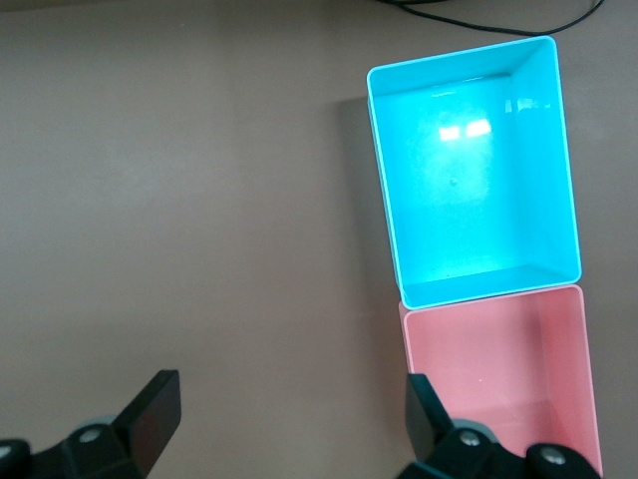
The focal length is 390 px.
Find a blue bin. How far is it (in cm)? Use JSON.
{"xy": [469, 124], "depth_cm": 59.4}
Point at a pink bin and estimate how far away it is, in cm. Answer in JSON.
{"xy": [503, 359], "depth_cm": 62.0}
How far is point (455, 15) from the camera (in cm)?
58.0
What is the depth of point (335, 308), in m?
0.621
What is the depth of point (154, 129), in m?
0.605
